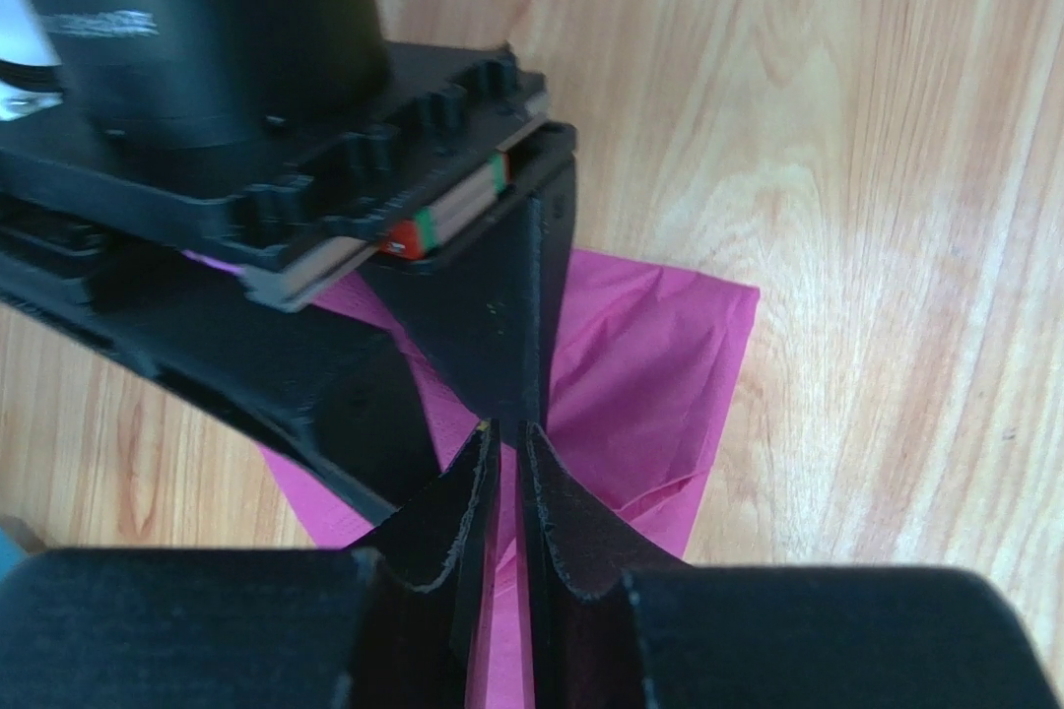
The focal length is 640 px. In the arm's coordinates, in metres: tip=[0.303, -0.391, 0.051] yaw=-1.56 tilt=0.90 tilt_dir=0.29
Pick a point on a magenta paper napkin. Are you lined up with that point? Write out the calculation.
Magenta paper napkin: at (657, 321)
Where the gripper would land, going straight down: (553, 423)
Gap right in the picture ≈ 0.029 m
Gap up in the picture ≈ 0.030 m
Picture right, in the arm's axes = (cos(yaw), sin(yaw)) = (cos(-1.56), sin(-1.56)) = (0.011, -1.000)
Picture up, in the arm's axes = (-sin(yaw), cos(yaw)) = (1.000, 0.011)
Move = gap right × picture right + gap up × picture up = 0.029 × (0.011, -1.000) + 0.030 × (1.000, 0.011) = (0.030, -0.029) m
New position = tip + move = (0.303, -0.391) + (0.030, -0.029) = (0.333, -0.420) m
Distance to move = √(0.030² + (-0.029)²) = 0.042 m
Lined up (within 0.02 m)? 0.042 ≥ 0.02, so no
